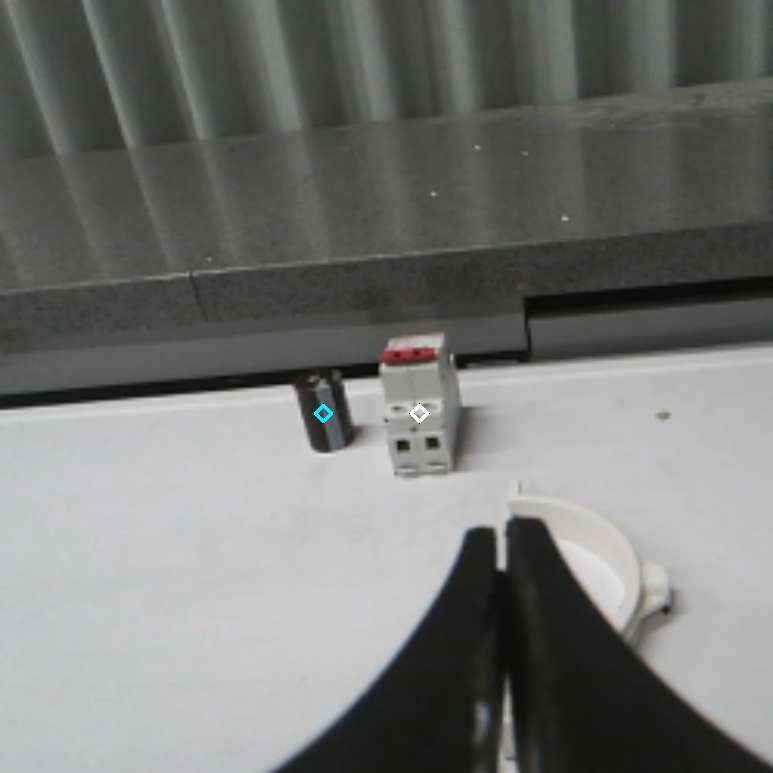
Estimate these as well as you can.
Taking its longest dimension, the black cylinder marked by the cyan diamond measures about 0.053 m.
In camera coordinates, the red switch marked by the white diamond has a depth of 0.457 m.
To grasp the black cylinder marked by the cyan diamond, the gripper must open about 0.030 m.
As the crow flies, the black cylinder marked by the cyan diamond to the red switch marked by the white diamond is 0.077 m.
